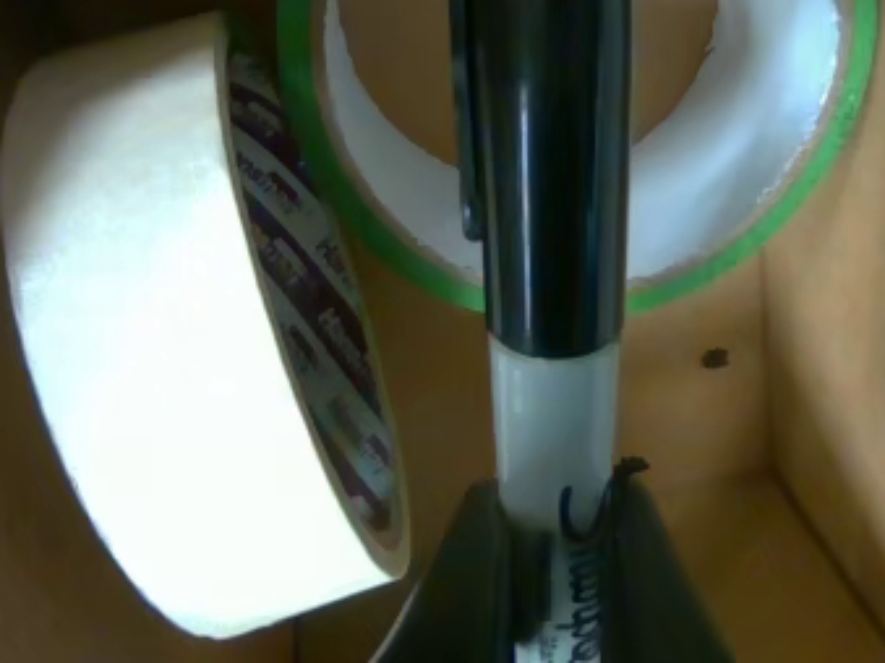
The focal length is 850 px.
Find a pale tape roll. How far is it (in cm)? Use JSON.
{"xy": [194, 332], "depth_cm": 8.7}
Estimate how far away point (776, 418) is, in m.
0.216
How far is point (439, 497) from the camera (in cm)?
20.9
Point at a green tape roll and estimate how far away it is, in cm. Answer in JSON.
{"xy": [392, 249], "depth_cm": 13.1}
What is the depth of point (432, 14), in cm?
16.6
